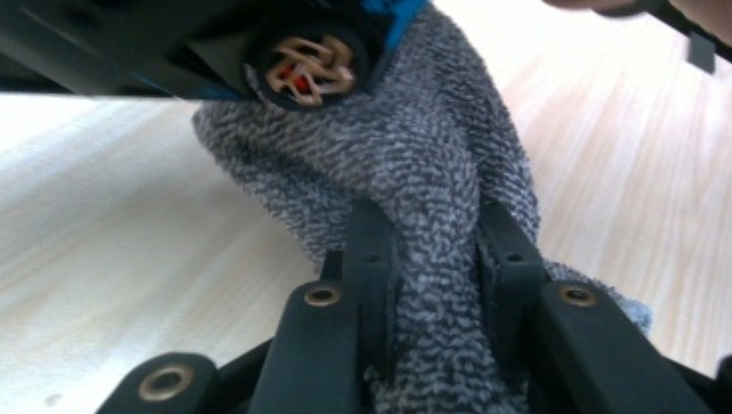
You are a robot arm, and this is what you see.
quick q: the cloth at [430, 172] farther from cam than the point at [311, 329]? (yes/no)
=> Yes.
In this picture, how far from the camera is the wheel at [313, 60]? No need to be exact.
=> Roughly 8 cm.
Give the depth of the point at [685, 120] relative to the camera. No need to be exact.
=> Roughly 27 cm.
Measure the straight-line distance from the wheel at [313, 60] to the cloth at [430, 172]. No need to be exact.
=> Roughly 3 cm.
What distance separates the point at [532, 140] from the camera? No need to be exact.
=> Roughly 22 cm.
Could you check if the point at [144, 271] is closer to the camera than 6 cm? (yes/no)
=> No.
